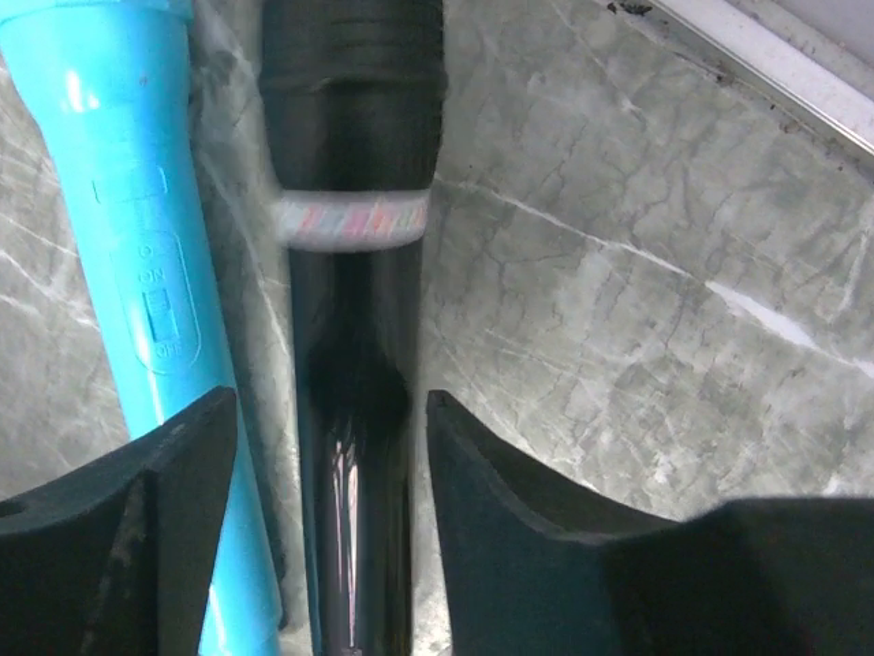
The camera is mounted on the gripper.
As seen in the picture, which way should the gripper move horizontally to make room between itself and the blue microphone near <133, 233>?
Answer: right
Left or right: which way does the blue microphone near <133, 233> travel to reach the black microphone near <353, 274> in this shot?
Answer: right
